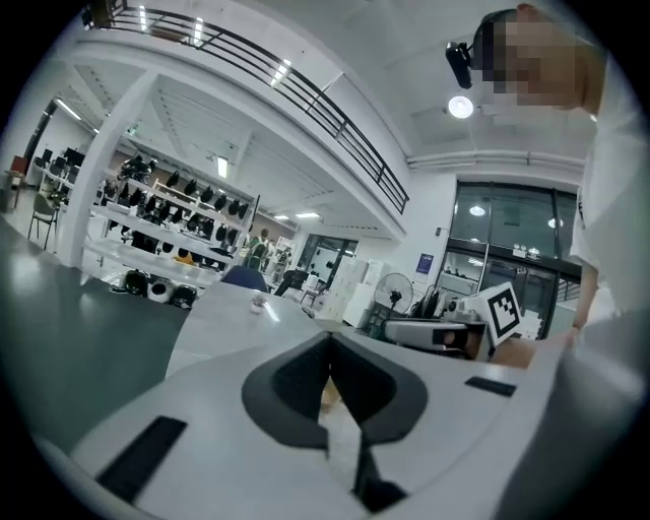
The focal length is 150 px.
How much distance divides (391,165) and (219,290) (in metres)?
4.205

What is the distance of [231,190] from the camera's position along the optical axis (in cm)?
175.3

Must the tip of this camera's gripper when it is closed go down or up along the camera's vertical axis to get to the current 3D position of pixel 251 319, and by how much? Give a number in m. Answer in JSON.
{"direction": "down", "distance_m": 0.244}

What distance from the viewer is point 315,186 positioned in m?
3.210

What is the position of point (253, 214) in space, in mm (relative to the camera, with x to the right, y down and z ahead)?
(-904, -539, 1710)

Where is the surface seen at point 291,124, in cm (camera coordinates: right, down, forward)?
(-46.1, -173.0, 155.9)

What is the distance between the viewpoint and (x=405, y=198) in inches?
148.94

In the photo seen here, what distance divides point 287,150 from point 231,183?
2.873ft

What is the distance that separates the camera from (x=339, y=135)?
7.355 feet

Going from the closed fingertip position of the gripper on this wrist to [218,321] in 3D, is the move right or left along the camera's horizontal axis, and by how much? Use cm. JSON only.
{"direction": "left", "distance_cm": 46.4}

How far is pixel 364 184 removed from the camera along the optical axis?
2445 mm

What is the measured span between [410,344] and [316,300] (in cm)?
470.4

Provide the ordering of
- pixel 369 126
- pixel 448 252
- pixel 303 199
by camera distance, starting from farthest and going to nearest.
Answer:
pixel 303 199 → pixel 448 252 → pixel 369 126

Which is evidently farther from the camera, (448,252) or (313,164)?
(448,252)

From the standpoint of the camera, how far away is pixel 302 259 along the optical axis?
5397mm

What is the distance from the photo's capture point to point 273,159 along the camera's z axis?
2.591 meters

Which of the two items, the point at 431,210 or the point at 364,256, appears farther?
the point at 364,256

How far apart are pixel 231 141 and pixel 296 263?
13.129ft

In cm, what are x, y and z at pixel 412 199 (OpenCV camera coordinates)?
(231.6, -163.1, 371.8)

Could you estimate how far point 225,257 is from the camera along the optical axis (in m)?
1.671

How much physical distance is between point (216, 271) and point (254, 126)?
6.939 feet

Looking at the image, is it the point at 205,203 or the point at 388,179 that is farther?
the point at 388,179

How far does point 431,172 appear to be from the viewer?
346.5 centimetres

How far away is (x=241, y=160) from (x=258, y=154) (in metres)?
0.492

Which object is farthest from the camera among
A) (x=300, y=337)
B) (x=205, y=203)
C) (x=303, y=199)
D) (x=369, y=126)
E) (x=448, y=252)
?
(x=303, y=199)

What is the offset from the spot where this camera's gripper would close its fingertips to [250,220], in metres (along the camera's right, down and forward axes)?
(-0.944, -0.516, 1.592)

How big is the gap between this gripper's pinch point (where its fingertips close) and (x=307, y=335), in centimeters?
72.6
